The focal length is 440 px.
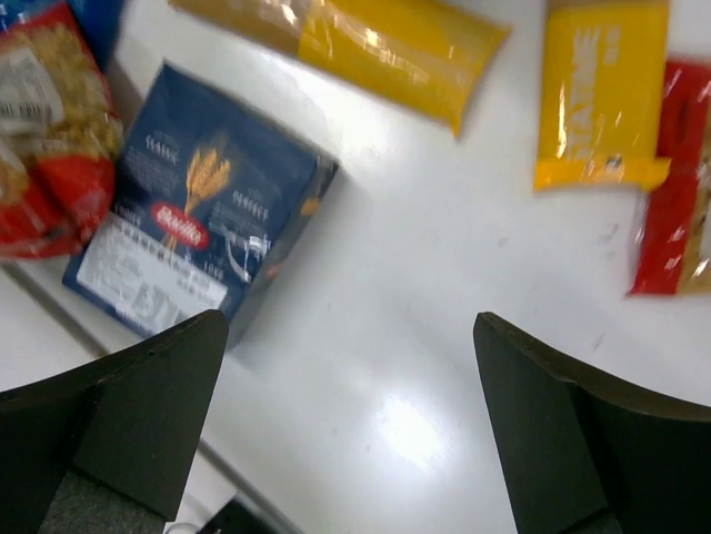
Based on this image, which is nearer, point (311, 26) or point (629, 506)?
point (629, 506)

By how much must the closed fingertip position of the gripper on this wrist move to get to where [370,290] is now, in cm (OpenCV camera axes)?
(1.0, 0.5, 24.0)

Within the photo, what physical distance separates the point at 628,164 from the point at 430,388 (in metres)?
0.24

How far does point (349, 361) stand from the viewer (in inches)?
15.82

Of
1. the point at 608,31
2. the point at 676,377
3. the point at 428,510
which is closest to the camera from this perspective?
the point at 608,31

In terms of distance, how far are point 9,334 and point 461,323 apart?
1.500ft

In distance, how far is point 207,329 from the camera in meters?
0.13

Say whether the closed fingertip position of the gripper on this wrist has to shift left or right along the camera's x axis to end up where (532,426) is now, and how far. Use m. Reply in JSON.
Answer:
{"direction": "right", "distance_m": 0.044}

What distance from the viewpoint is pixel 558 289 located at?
14.45 inches

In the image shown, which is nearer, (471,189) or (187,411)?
(187,411)

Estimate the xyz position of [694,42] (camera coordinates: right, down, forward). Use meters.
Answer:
(0.248, -0.166, 0.325)

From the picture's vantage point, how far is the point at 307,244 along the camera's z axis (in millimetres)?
391

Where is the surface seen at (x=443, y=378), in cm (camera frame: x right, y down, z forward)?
(7.1, 10.3, 39.2)

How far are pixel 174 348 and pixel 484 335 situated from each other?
0.09 metres

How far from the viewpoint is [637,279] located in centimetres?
34.0

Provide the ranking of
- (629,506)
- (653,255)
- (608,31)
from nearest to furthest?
(629,506) → (608,31) → (653,255)

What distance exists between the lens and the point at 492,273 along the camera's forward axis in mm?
372

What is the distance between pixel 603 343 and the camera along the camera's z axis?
369 mm

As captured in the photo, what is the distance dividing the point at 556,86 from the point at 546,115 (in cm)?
2.1

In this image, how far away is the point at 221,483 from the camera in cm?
43.5

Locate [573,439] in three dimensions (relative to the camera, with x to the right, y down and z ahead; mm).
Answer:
(38, 32, 79)

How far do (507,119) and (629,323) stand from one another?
19.9cm

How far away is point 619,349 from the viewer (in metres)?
0.37

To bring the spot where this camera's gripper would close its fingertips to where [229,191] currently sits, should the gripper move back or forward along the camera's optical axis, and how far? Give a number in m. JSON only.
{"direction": "forward", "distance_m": 0.171}

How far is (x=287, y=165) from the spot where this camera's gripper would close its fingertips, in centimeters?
19.3

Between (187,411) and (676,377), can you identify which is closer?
(187,411)

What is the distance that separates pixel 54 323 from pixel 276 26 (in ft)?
1.18
